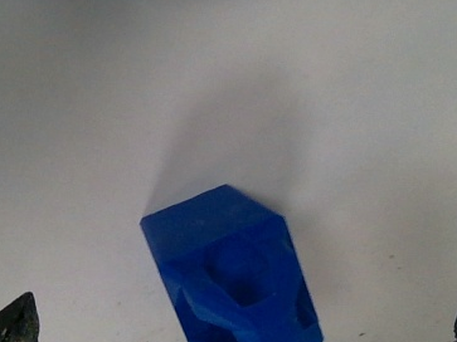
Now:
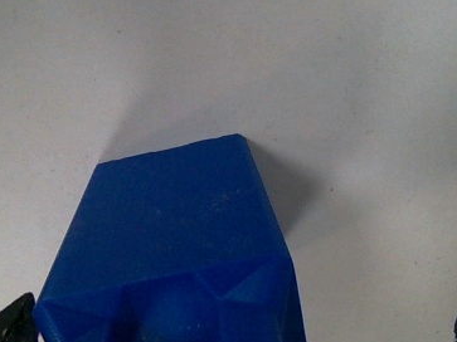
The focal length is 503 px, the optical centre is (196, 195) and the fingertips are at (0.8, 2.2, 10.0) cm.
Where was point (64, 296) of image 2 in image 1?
[175, 257]
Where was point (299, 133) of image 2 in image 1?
[262, 178]
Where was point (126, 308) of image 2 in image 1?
[208, 259]
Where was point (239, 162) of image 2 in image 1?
[234, 193]
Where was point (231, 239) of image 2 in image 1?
[250, 220]
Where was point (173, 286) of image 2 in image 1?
[228, 241]
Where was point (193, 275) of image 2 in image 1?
[238, 233]
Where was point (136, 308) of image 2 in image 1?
[212, 260]
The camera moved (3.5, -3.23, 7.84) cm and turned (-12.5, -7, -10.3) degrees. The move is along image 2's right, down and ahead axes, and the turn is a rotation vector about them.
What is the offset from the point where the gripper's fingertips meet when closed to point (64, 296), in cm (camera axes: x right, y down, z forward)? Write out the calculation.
Same point in image 1: (175, 257)
Lens distortion: small
With the camera's turn undone = (175, 257) rotated by (12.5, 7, 10.3) degrees = (236, 148)
Shift in x = 236 − 64 = 172 px
Pixels from centre = 236 − 196 = 40 px
Depth = (focal length × move right − pixels from centre × move ahead) ÷ shift = (503 × 3.5 − 40 × 7.84) ÷ 172 = (1760.5 − 313.6) ÷ 172 = 1446.9 ÷ 172 = 8.4 cm
Right of the camera = (x − centre x) × depth ÷ focal length = (64 − 196) × 8.4 ÷ 503 = -2.2 cm
Down from the camera = (y − centre y) × depth ÷ focal length = (296 − 195) × 8.4 ÷ 503 = 1.7 cm
From the fingertips = (right, down, depth) − fingertips = (-2.2, 1.7, 8.4) − (0.8, 2.2, 10.0) = (-3.0, -0.5, -1.6) cm
Is that point where the fingertips would close? maybe
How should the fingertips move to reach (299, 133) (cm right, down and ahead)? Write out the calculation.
Same point in image 1: (262, 178)
Lens distortion: small
With the camera's turn undone = (262, 178) rotated by (12.5, 7, 10.3) degrees = (341, 83)
Shift in y = 83 − 133 = -50 px
Pixels from centre = 83 − 195 = -112 px
Depth = (focal length × move down − pixels from centre × move ahead) ÷ shift = (503 × (-3.23) − (-112) × 7.84) ÷ (-50) = (-1624.69 − (-878.08)) ÷ (-50) = -746.61 ÷ (-50) = 14.9 cm
Right of the camera = (x − centre x) × depth ÷ focal length = (299 − 196) × 14.9 ÷ 503 = 3.1 cm
Down from the camera = (y − centre y) × depth ÷ focal length = (133 − 195) × 14.9 ÷ 503 = -1.8 cm
From the fingertips = (right, down, depth) − fingertips = (3.1, -1.8, 14.9) − (0.8, 2.2, 10.0) = (2.3, -4.0, 4.9) cm
Is that point where the fingertips would close? no
